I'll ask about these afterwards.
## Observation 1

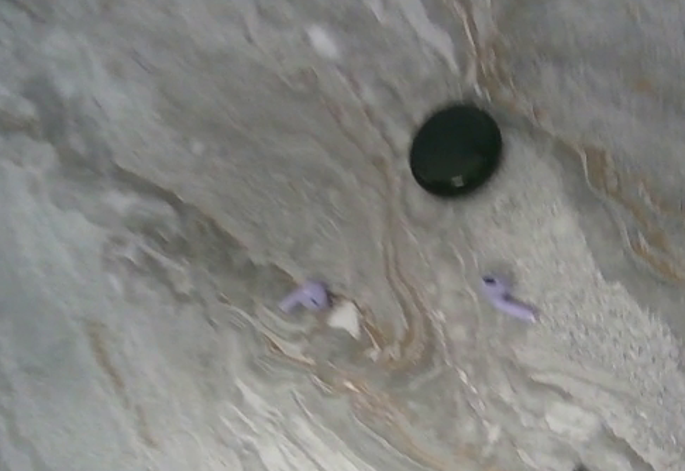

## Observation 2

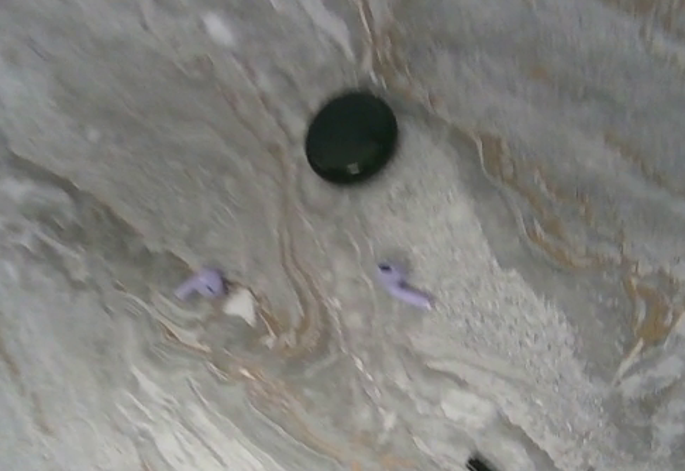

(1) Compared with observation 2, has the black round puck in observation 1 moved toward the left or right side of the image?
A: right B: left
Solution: A
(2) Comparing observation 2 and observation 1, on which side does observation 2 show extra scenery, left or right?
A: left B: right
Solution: B
